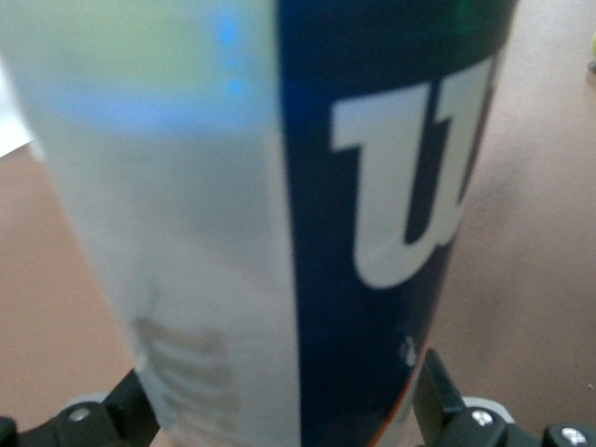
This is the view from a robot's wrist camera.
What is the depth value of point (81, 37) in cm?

4.7 cm

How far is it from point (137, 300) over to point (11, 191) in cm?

36.5 cm

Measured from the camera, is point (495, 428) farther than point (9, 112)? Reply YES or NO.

NO

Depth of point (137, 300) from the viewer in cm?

6.8 cm

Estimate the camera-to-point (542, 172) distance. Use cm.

33.8 cm

